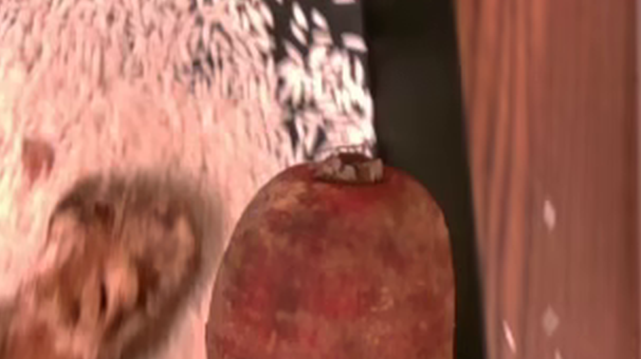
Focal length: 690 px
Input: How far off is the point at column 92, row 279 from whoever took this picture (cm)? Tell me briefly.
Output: Looks like 16.0cm.
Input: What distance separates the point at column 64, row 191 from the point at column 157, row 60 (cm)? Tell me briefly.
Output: Best guess: 4.3cm.
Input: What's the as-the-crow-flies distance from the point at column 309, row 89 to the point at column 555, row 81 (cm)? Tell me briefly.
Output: roughly 8.2cm
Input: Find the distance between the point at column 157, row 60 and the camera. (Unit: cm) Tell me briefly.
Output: Approximately 18.8cm.
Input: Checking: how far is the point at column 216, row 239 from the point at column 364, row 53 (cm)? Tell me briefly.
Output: approx 6.9cm
